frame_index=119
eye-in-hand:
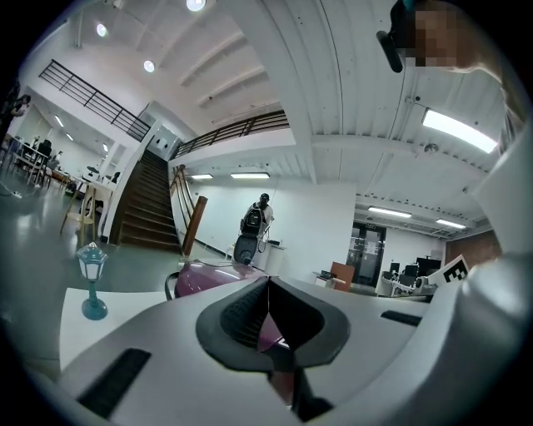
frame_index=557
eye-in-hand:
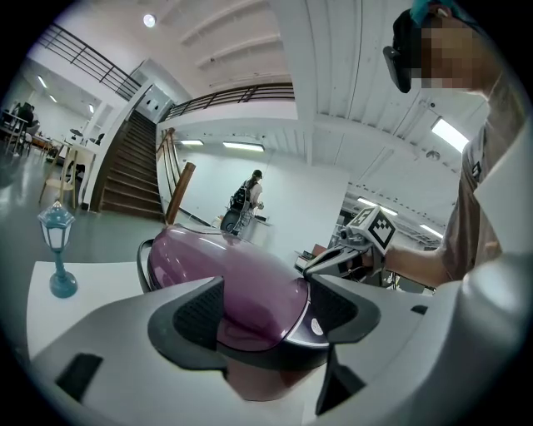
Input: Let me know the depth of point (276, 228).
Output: Approximately 2.8 m
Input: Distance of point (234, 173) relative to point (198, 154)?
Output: Approximately 2.0 m
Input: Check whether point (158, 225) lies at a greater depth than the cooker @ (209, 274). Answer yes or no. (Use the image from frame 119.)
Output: Yes
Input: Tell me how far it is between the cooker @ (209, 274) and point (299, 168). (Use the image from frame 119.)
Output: Approximately 3.1 m
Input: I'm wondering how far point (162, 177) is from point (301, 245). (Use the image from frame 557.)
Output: Approximately 5.1 m
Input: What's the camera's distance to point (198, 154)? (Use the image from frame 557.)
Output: Approximately 4.0 m
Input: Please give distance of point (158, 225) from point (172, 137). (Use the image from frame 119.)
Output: Approximately 6.6 m
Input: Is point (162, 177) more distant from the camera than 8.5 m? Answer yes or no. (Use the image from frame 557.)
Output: No
